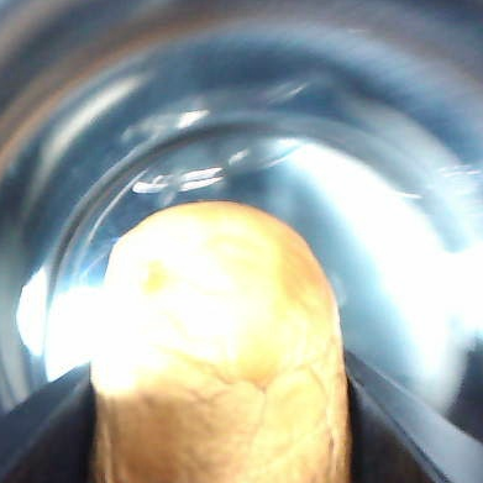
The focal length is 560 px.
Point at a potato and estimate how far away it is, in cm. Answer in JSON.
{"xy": [222, 432], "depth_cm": 9.0}
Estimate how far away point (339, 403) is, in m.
0.10
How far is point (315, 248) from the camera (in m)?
0.15
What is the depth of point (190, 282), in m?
0.10
